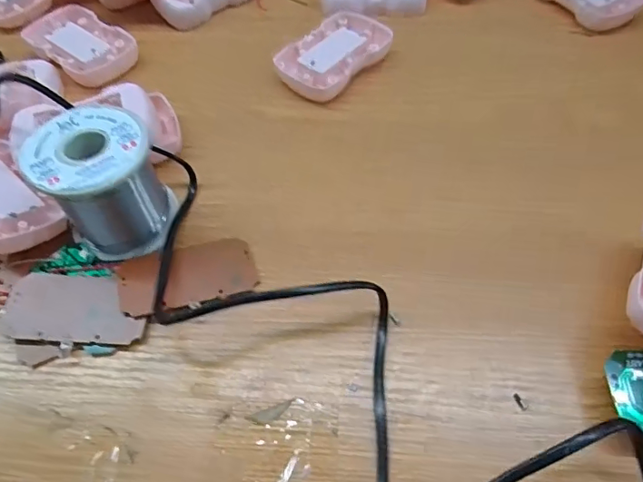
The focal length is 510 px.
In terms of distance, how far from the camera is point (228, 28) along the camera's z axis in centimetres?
42.8

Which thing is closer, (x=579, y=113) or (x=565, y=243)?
(x=565, y=243)

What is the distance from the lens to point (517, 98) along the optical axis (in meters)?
0.355

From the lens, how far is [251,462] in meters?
0.229

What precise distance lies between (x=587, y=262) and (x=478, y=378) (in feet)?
0.288

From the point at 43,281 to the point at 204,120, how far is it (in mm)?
152

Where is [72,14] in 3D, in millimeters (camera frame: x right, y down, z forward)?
(-204, -185, 425)

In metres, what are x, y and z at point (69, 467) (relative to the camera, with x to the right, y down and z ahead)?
(-0.116, 0.104, 0.231)

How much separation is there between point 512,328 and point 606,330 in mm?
44

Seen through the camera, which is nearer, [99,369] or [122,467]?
[122,467]

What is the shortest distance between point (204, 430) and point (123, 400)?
0.148 feet

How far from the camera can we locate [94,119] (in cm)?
27.4

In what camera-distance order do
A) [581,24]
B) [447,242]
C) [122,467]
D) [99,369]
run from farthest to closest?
1. [581,24]
2. [447,242]
3. [99,369]
4. [122,467]

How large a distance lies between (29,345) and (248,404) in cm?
12.1

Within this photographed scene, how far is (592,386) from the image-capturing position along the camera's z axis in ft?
0.785

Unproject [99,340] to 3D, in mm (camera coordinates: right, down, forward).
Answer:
(-115, 52, 263)

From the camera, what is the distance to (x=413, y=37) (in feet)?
1.320

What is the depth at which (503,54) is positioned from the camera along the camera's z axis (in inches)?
15.23

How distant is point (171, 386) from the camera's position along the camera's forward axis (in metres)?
0.251

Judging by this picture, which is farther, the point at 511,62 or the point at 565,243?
the point at 511,62

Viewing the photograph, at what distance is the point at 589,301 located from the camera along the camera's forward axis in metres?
0.256

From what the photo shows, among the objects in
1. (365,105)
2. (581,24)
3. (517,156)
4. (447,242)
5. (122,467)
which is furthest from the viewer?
(581,24)

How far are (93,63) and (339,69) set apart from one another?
0.606 ft
